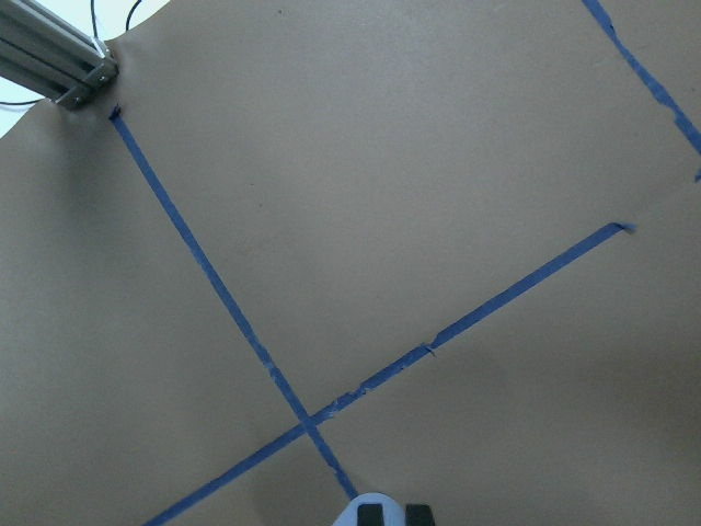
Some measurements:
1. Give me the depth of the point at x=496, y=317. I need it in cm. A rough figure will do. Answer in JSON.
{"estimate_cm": 42}
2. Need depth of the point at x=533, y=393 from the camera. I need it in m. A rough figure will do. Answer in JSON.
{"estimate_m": 0.41}
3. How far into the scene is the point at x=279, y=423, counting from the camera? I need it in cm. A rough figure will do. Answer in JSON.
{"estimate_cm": 45}
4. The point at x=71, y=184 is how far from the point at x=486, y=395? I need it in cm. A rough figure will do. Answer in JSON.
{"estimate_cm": 43}
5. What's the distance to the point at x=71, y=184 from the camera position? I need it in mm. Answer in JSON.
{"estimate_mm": 492}
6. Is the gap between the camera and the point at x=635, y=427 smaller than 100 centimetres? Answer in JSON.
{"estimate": true}
